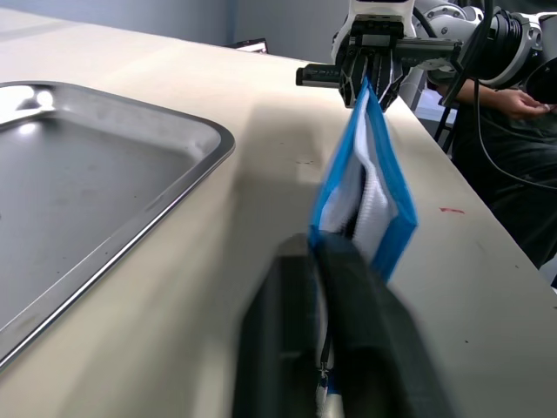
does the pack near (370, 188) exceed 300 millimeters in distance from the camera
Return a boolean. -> False
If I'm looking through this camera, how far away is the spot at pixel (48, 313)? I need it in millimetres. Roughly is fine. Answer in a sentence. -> Relative to the camera, the spot at pixel (48, 313) sits at a depth of 124 millimeters.
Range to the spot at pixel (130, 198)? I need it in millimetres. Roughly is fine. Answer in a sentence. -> From where the picture was taken, the spot at pixel (130, 198) is about 224 millimeters away.
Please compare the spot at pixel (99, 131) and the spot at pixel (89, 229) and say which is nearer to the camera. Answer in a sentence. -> Comparing the spot at pixel (99, 131) with the spot at pixel (89, 229), the nearer to the camera is the spot at pixel (89, 229).
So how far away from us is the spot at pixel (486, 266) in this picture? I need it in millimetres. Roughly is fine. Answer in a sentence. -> From the look of it, the spot at pixel (486, 266) is 216 millimeters from the camera.
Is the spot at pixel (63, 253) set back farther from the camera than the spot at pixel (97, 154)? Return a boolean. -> False
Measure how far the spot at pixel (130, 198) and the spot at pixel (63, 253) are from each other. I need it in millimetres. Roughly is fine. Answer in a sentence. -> Measured in 3D, the distance from the spot at pixel (130, 198) to the spot at pixel (63, 253) is 59 millimeters.
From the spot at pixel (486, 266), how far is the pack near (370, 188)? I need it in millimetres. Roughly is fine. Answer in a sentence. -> The straight-line distance between the spot at pixel (486, 266) and the pack near (370, 188) is 153 millimeters.
